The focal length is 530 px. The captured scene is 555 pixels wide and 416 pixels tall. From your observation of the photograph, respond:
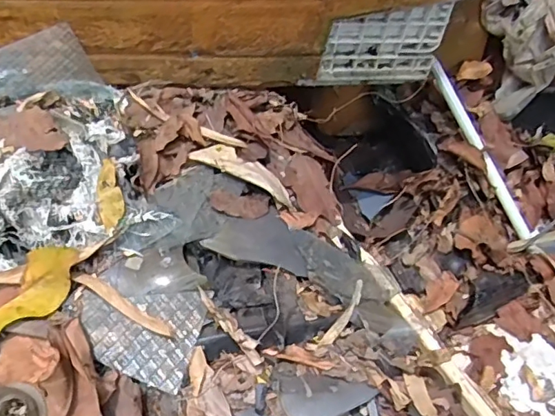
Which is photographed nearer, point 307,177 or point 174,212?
point 174,212

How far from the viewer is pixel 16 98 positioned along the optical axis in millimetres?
765

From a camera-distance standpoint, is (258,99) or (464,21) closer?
(258,99)

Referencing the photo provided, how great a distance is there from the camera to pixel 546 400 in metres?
1.049

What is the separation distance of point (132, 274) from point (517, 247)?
2.890 ft

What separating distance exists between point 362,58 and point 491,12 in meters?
0.496

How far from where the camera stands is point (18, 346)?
59.3cm

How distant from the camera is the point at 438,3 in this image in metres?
0.854

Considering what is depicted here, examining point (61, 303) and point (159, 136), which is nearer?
point (61, 303)

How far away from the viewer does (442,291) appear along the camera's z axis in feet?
3.672

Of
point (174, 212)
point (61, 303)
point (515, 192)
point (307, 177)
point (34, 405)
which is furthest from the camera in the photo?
point (515, 192)

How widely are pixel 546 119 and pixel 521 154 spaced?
11.1cm

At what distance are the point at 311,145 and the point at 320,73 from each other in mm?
143

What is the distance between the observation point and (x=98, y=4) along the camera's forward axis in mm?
732

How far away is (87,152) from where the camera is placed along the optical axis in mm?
682

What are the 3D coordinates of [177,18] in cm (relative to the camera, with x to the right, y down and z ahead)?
(-14.8, -27.9, 77.5)

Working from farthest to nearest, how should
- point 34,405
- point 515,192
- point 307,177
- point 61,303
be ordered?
1. point 515,192
2. point 307,177
3. point 61,303
4. point 34,405

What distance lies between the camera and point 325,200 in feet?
2.539

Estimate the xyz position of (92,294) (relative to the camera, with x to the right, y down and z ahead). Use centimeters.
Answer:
(-22.6, 10.5, 63.1)

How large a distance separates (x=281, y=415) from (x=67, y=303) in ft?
0.945

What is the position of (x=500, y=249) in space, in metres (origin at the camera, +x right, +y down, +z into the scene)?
(0.463, 0.087, 1.108)

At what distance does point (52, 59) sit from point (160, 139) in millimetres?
201

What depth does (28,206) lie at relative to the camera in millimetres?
652
